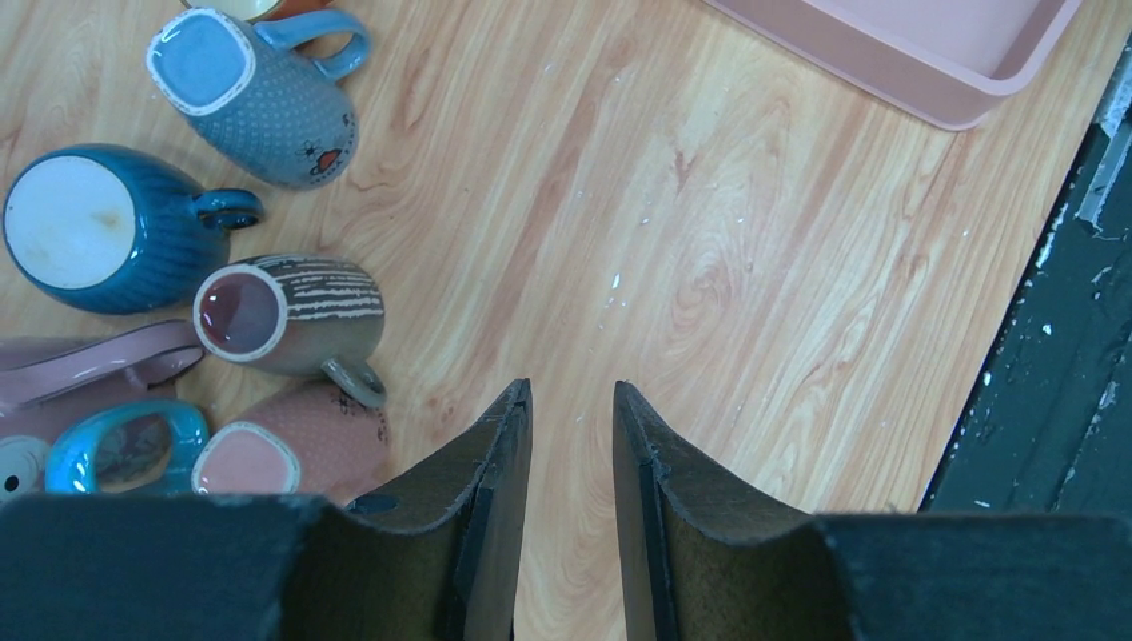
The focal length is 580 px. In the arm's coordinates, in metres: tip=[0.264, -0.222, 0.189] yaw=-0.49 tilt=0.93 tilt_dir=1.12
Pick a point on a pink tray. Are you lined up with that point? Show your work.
Pink tray: pixel (941, 56)
Spot straight below the gripper: (587, 367)
Gap right in the picture ≈ 0.178 m
Gap up in the picture ≈ 0.161 m
Picture right, in the arm's axes = (cos(yaw), sin(yaw)) = (cos(-0.49), sin(-0.49)) = (0.882, -0.471)
Picture up, in the arm's axes = (-sin(yaw), cos(yaw)) = (0.471, 0.882)
Move = gap right × picture right + gap up × picture up = 0.178 × (0.882, -0.471) + 0.161 × (0.471, 0.882) = (0.233, 0.058) m
Target = tip + move = (0.264, -0.222) + (0.233, 0.058) = (0.497, -0.164) m
Length of the move = √(0.233² + 0.058²) = 0.240 m
Lined up (within 0.02 m)? 0.240 ≥ 0.02, so no
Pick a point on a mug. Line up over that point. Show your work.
Mug: pixel (115, 226)
Spot straight below the gripper: (587, 367)
Gap right in the picture ≈ -0.220 m
Gap up in the picture ≈ 0.065 m
Picture right, in the arm's axes = (cos(yaw), sin(yaw)) = (cos(-0.49), sin(-0.49)) = (0.882, -0.471)
Picture up, in the arm's axes = (-sin(yaw), cos(yaw)) = (0.471, 0.882)
Move = gap right × picture right + gap up × picture up = -0.220 × (0.882, -0.471) + 0.065 × (0.471, 0.882) = (-0.163, 0.161) m
Target = tip + move = (0.264, -0.222) + (-0.163, 0.161) = (0.101, -0.061) m
Length of the move = √((-0.163)² + 0.161²) = 0.229 m
Lined up before moving (within 0.02 m)? 0.229 ≥ 0.02, so no
